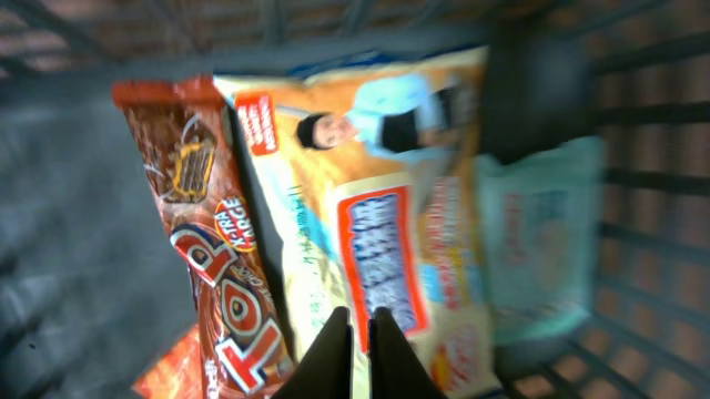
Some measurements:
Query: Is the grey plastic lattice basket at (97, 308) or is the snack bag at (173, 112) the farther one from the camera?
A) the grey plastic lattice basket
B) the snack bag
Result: A
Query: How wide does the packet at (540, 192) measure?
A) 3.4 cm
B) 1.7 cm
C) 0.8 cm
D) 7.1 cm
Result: D
